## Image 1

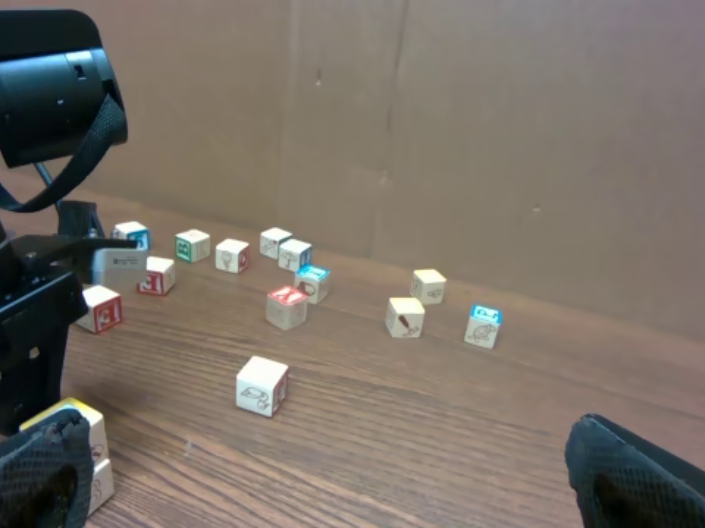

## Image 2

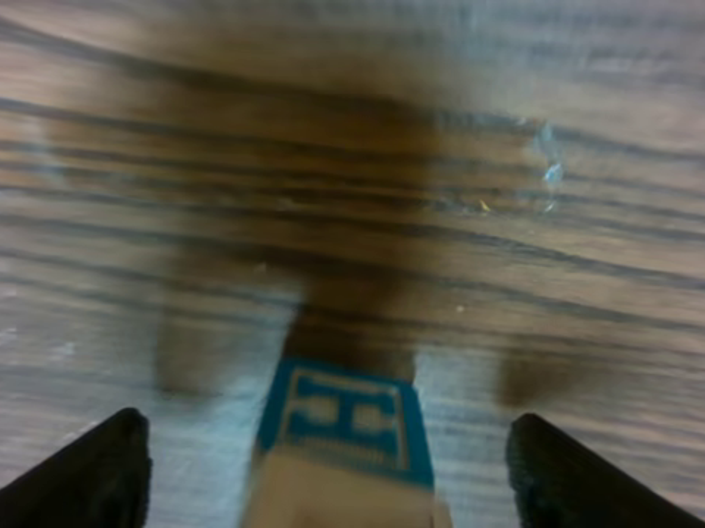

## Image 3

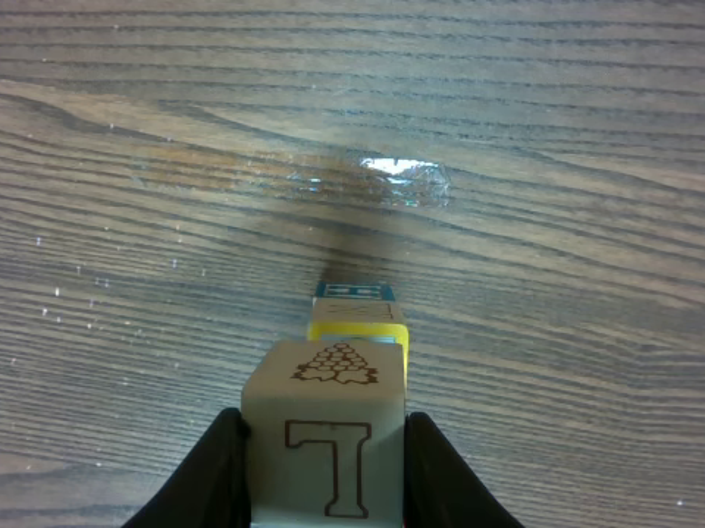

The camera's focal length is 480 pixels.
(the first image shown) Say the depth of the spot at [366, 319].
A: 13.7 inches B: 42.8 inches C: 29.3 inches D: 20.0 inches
D
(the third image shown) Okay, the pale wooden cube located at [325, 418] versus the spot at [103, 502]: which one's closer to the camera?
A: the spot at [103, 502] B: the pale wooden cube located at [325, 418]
B
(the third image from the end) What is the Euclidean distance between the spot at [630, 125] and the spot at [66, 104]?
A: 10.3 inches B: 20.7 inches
B
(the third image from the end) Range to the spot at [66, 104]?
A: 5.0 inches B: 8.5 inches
B
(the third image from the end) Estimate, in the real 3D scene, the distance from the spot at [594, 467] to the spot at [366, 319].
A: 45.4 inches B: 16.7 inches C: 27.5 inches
B
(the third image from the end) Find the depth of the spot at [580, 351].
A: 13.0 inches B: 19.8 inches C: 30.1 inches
B
